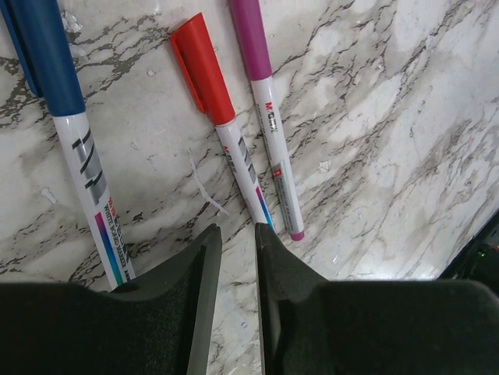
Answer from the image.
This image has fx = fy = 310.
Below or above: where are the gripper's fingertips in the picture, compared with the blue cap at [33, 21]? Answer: The gripper's fingertips appear below the blue cap at [33, 21] in the picture.
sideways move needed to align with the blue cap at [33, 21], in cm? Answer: Maybe 5.4 centimetres to the left.
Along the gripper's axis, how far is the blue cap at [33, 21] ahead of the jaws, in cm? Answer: About 1.0 centimetres, forward only.
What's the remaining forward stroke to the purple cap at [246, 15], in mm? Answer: 50 millimetres ahead.
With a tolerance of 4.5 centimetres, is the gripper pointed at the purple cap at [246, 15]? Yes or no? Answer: no
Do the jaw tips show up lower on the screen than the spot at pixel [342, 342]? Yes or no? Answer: No.
